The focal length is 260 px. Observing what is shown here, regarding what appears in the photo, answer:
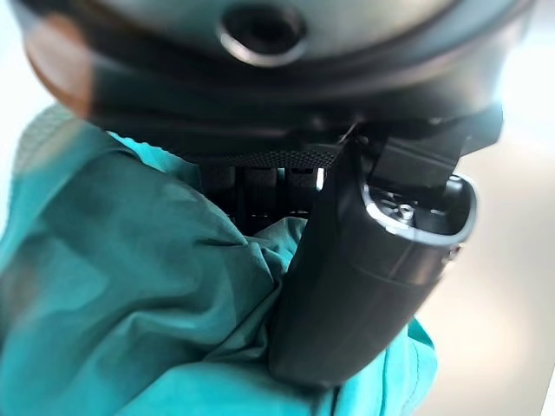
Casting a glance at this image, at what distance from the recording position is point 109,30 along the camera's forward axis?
41mm

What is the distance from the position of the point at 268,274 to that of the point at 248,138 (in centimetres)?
4.1

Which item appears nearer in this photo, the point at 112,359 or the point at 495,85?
the point at 495,85

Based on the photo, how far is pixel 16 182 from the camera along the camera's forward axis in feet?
0.280

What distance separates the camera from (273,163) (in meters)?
0.087

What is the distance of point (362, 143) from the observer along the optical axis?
64mm

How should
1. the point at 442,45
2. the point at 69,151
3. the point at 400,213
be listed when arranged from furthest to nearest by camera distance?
the point at 69,151 > the point at 400,213 > the point at 442,45

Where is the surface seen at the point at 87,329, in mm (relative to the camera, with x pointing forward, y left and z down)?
(80, 61, 34)

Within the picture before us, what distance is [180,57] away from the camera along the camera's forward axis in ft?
0.151

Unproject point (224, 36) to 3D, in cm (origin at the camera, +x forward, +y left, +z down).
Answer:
(4.2, 1.1, -2.9)

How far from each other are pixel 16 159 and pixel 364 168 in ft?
0.378

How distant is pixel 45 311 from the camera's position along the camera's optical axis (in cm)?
7.8

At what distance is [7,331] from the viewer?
7.5 cm

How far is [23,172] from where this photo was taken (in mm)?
85

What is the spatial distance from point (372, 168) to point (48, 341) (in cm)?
10.4

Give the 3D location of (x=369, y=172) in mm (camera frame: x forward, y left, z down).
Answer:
(63, -19, -11)

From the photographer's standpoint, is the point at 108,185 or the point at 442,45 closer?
the point at 442,45

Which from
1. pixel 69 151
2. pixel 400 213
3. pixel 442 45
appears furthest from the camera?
pixel 69 151

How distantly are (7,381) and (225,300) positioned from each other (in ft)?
0.216

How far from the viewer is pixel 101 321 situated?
0.080 m

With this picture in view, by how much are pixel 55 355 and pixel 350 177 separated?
0.099 m

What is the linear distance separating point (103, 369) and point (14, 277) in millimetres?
39

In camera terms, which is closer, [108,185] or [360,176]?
[360,176]
